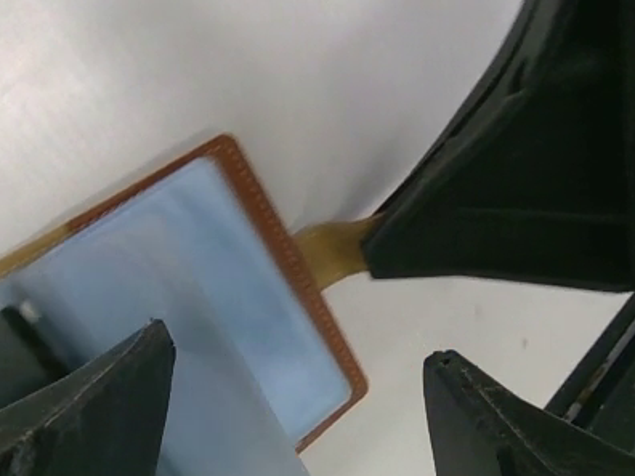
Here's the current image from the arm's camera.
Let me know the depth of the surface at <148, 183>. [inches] 7.3 in.
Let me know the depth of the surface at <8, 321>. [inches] 6.2 in.
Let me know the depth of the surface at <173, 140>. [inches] 7.7 in.
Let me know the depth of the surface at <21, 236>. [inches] 6.7 in.
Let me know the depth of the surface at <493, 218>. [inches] 6.8 in.
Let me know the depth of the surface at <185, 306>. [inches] 7.2 in.
